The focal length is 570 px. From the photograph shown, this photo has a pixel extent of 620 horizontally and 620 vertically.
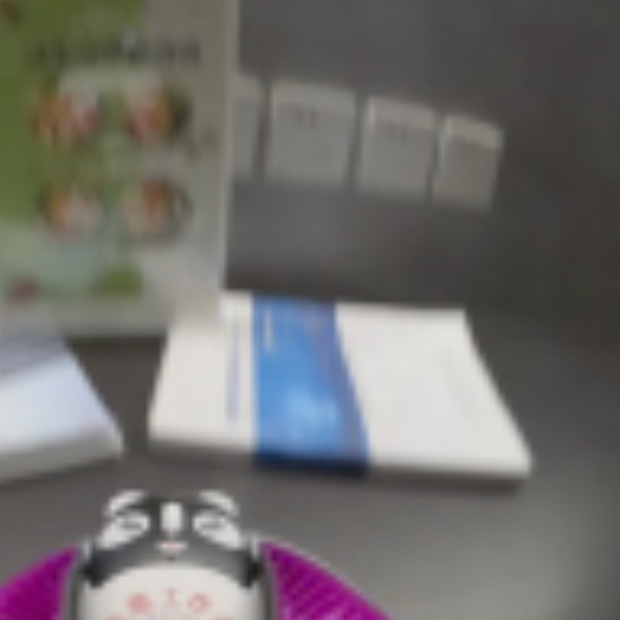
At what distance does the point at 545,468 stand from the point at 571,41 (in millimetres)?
539

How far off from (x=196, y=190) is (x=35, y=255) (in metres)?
0.151

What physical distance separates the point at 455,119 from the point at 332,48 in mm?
170

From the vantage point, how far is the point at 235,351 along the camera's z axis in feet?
1.564

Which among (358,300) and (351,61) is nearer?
(351,61)

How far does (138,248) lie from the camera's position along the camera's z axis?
1.556 feet

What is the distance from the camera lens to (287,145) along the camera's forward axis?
1.834ft

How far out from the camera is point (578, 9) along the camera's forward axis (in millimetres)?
617

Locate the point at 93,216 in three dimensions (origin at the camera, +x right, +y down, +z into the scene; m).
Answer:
(-0.179, -0.081, 0.448)

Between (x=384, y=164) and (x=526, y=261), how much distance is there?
10.72 inches

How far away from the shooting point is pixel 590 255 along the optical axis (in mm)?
788

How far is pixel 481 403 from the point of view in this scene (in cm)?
48.1

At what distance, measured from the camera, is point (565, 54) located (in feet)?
2.086

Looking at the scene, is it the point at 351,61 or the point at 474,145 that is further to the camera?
the point at 474,145

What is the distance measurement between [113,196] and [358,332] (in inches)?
10.36

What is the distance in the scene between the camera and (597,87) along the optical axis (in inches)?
26.58

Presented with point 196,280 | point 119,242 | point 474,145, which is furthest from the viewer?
point 474,145

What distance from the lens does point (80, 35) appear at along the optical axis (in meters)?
0.381

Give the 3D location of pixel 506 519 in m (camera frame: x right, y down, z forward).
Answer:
(0.155, 0.148, 0.381)

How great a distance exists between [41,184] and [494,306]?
0.586 meters

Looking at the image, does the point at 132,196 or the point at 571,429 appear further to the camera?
the point at 571,429

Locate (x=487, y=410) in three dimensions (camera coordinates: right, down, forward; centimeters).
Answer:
(15.9, 8.3, 47.2)

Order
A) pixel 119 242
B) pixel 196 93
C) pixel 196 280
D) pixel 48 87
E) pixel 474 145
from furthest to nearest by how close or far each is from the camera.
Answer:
pixel 474 145 > pixel 196 280 > pixel 119 242 > pixel 196 93 > pixel 48 87
